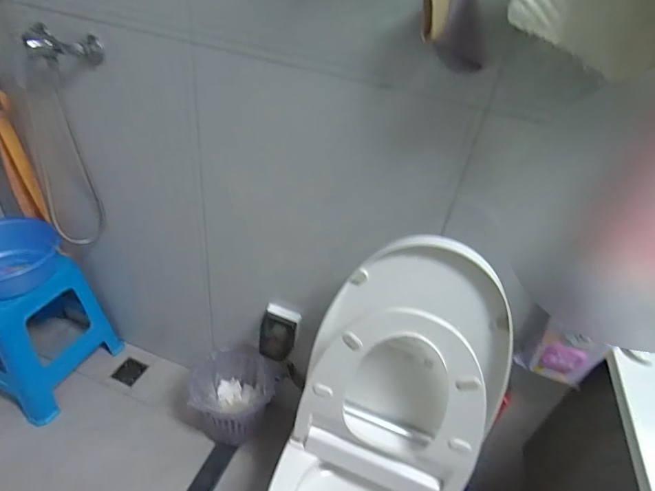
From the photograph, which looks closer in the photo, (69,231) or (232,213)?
(232,213)

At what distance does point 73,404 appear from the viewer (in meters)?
1.47

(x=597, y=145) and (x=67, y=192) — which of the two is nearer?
(x=597, y=145)

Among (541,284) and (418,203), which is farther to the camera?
(541,284)

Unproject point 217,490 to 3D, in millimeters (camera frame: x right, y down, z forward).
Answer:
(-353, 784, 1285)

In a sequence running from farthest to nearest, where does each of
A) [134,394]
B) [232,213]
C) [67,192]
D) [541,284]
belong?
[134,394] → [67,192] → [232,213] → [541,284]

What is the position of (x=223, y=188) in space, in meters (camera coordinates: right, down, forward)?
(-0.271, -0.149, 1.052)

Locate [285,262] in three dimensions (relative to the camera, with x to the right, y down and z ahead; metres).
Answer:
(-0.117, 0.047, 1.129)

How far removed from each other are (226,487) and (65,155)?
1.12 metres

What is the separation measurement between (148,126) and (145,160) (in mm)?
111

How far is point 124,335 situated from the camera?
5.497 feet

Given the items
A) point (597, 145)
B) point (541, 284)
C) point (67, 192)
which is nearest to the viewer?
point (597, 145)

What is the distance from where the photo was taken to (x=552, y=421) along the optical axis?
3.604 ft

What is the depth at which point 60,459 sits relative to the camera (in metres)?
1.33

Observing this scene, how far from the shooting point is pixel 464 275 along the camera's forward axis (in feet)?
2.65

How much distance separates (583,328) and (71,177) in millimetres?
1428

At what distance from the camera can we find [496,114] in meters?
0.72

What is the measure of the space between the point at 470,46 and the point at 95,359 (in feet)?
5.62

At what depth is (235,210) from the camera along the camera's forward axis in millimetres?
1082

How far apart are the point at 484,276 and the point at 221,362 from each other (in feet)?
3.11

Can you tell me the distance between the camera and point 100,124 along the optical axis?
41.41 inches

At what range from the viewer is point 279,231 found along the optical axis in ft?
3.52

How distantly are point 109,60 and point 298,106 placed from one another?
476mm
